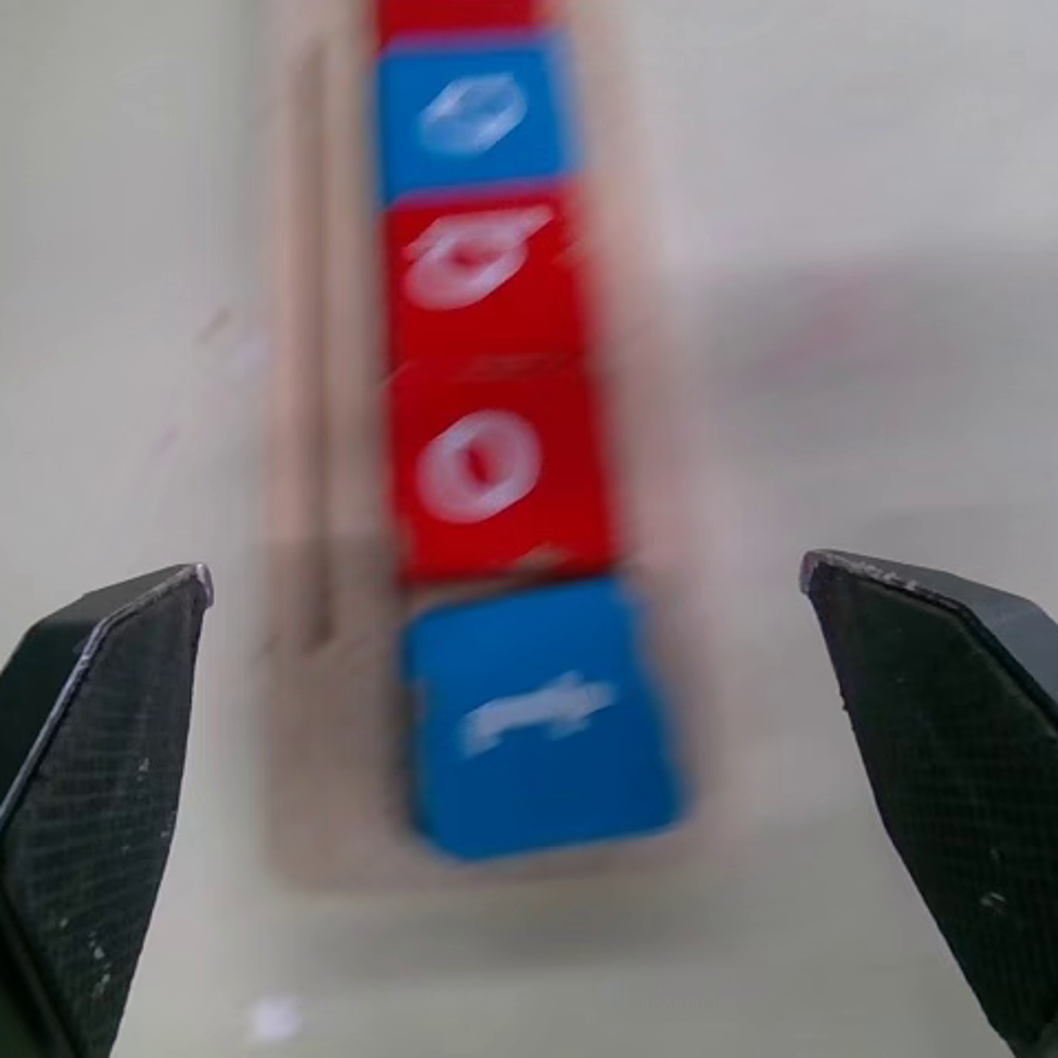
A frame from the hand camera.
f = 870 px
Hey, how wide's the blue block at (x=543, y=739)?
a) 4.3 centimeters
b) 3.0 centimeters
b) 3.0 centimeters

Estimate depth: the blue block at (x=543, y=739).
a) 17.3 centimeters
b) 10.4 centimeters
b) 10.4 centimeters

